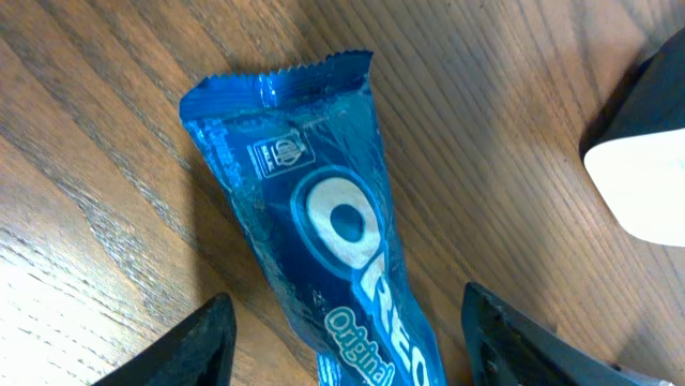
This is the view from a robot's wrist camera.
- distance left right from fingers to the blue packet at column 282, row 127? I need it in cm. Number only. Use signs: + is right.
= -1.5
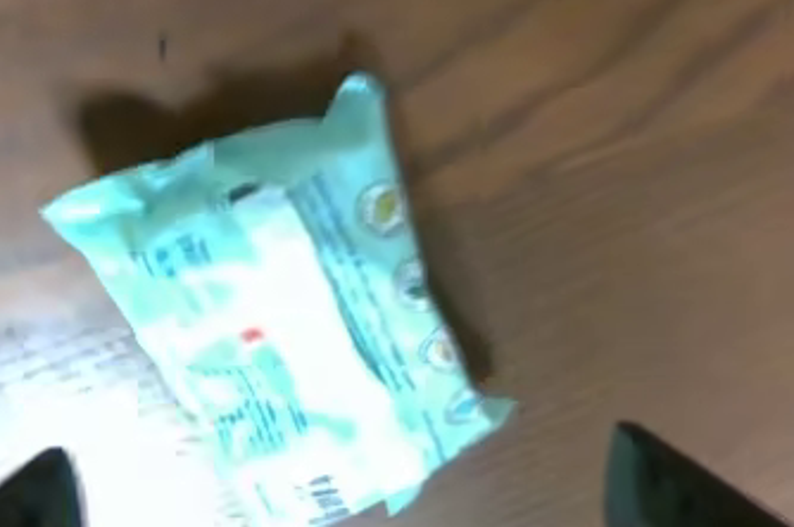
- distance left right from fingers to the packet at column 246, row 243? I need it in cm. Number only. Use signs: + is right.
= -1.7
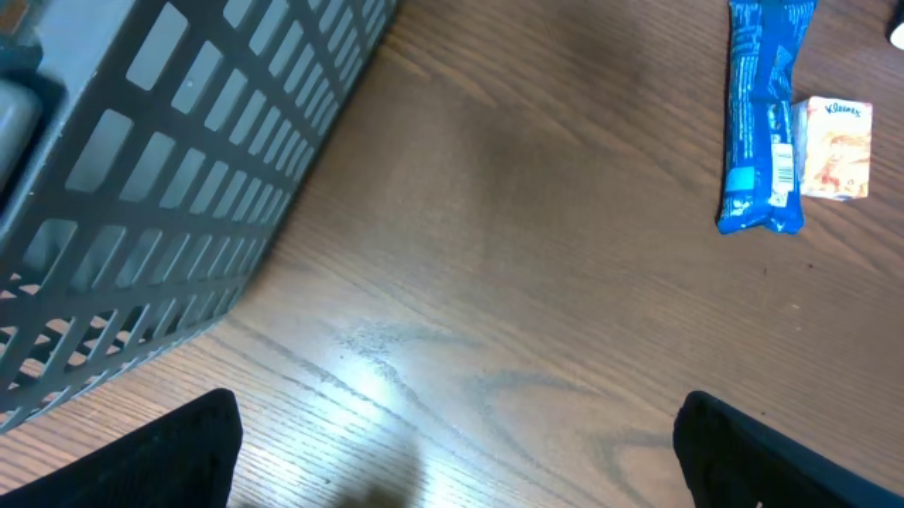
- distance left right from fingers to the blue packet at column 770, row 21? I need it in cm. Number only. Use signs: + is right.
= +24.9
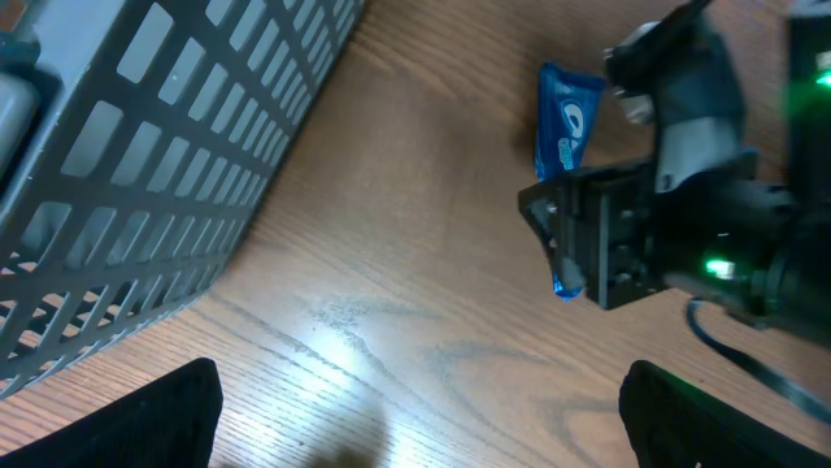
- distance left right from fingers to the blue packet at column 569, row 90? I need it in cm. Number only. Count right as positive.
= +11.9
